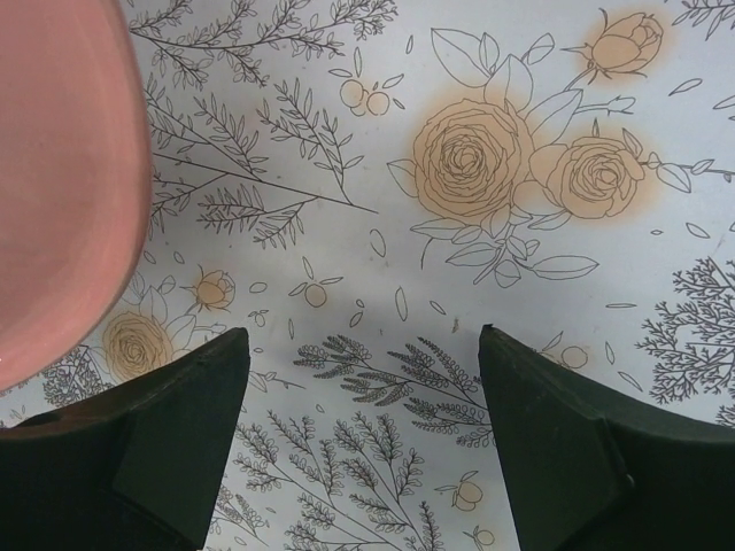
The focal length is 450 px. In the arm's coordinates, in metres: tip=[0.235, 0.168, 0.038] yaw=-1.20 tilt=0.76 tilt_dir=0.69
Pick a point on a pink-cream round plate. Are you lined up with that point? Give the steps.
Pink-cream round plate: pixel (75, 148)
Going straight down, the gripper lands at: (384, 320)
Offset right in the image ~ -0.036 m
Offset up in the image ~ 0.054 m
Image right, in the arm's axes = (cos(yaw), sin(yaw)) = (cos(-1.20), sin(-1.20)) = (0.362, -0.932)
Image up, in the arm's axes = (-sin(yaw), cos(yaw)) = (0.932, 0.362)
Move = offset right * image right + offset up * image up = -0.036 * (0.362, -0.932) + 0.054 * (0.932, 0.362) = (0.037, 0.053) m
New position = tip + move = (0.235, 0.168) + (0.037, 0.053) = (0.272, 0.221) m
Distance to move = sqrt(0.037**2 + 0.053**2) = 0.065 m
Lined up (within 0.02 m)? 0.065 >= 0.02, so no
